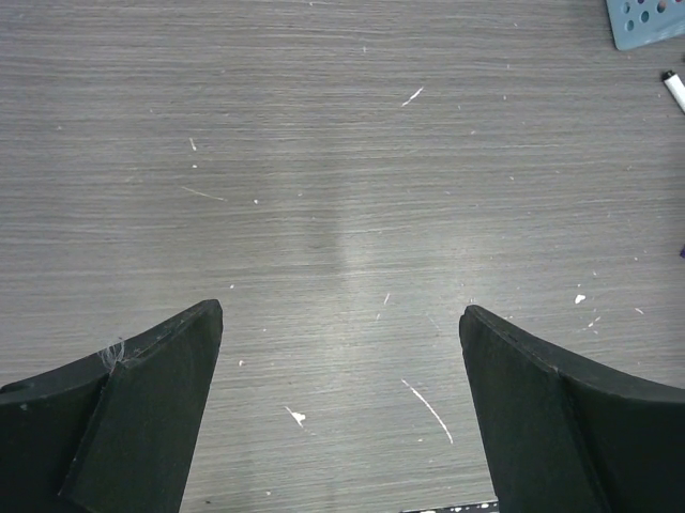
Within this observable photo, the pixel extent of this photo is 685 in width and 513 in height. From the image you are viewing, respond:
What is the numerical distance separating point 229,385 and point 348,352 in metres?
0.104

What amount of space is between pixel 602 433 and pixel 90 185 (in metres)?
0.364

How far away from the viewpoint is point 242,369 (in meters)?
0.353

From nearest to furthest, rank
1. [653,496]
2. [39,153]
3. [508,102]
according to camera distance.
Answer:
[653,496]
[39,153]
[508,102]

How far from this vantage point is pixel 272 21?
1.100 ft

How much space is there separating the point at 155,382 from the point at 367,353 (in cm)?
28.1

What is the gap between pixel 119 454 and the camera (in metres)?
0.083

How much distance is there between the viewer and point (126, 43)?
32.3 cm

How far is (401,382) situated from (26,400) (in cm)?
33.8

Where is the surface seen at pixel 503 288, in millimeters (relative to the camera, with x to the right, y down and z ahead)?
(145, 27, 377)

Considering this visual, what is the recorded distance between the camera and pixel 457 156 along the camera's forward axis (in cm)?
36.3

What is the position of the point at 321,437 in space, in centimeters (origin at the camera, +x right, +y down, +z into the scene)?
(-1.9, 15.7, 36.6)

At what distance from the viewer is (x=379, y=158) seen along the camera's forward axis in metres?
0.355

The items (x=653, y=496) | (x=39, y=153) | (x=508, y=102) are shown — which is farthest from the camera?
(x=508, y=102)

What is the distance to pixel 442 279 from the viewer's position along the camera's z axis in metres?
0.370

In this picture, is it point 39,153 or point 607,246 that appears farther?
point 607,246

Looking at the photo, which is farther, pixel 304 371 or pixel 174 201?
pixel 304 371

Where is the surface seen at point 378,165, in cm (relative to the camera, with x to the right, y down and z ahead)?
(3.0, -7.9, 35.5)

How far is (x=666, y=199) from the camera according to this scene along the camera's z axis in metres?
0.392

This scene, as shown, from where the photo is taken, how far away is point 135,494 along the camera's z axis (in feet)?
0.296

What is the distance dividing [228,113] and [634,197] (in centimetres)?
37.2

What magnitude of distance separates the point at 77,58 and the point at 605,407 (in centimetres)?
39.6

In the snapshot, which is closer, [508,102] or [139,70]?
[139,70]
